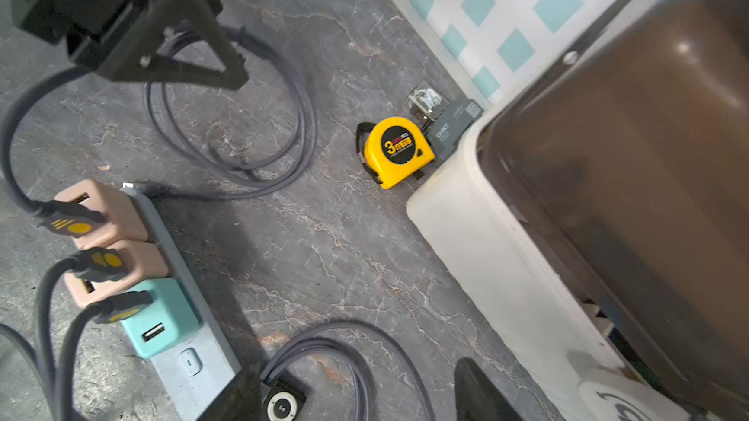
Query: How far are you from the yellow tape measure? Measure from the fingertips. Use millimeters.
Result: Around 212 millimetres, I'd say.
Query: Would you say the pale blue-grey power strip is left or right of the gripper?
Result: For the pale blue-grey power strip, it's left.
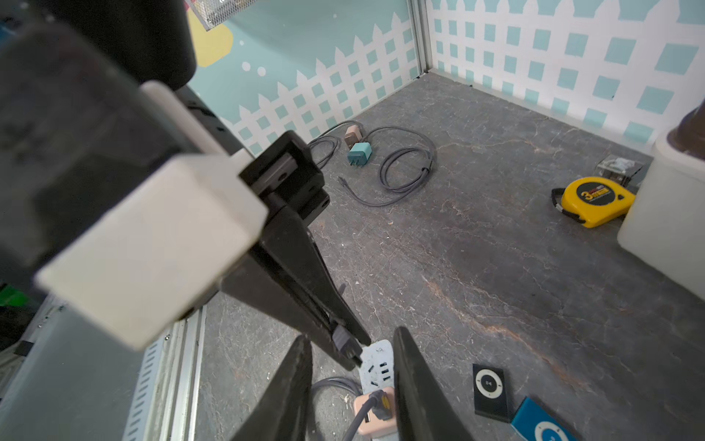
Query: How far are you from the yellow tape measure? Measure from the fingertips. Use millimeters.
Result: Around 364 millimetres, I'd say.
